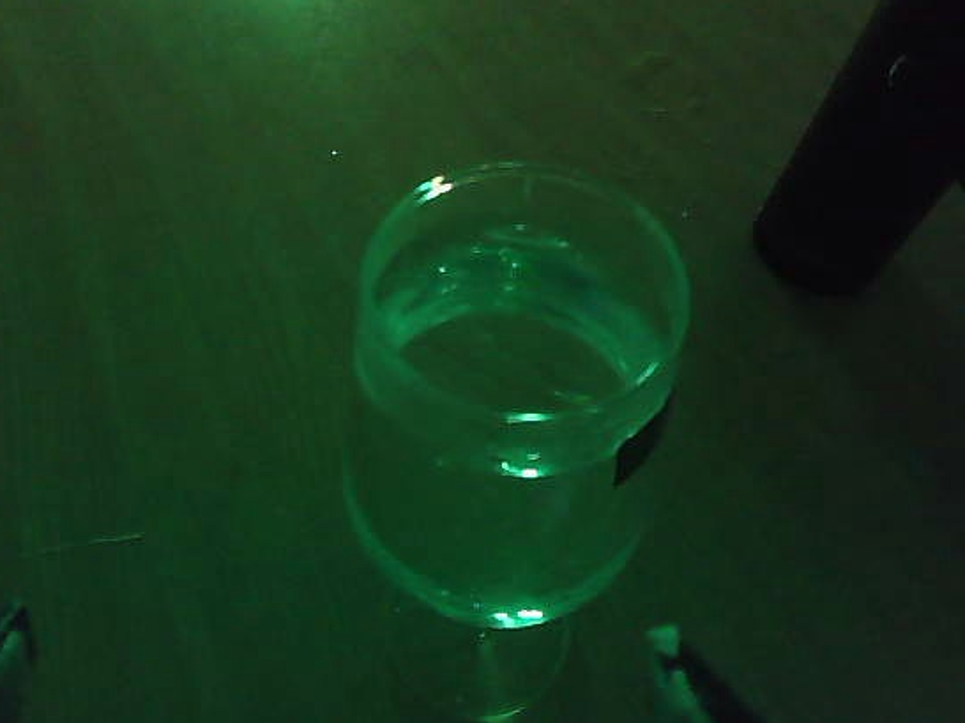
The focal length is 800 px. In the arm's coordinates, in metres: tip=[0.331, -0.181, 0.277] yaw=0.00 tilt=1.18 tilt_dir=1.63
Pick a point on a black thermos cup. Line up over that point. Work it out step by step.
Black thermos cup: pixel (881, 152)
Going straight down, the gripper lands: below the image
Gap right in the image ~ 0.186 m
Gap up in the image ~ 0.243 m
Image right, in the arm's axes = (cos(yaw), sin(yaw)) = (cos(0.00), sin(0.00)) = (1.000, 0.000)
Image up, in the arm's axes = (-sin(yaw), cos(yaw)) = (0.000, 1.000)
Move = gap right * image right + gap up * image up = 0.186 * (1.000, 0.000) + 0.243 * (0.000, 1.000) = (0.186, 0.243) m
New position = tip + move = (0.331, -0.181) + (0.186, 0.243) = (0.517, 0.062) m
Length of the move = sqrt(0.186**2 + 0.243**2) = 0.306 m
Already lined up (within 0.02 m)? 0.306 >= 0.02, so no
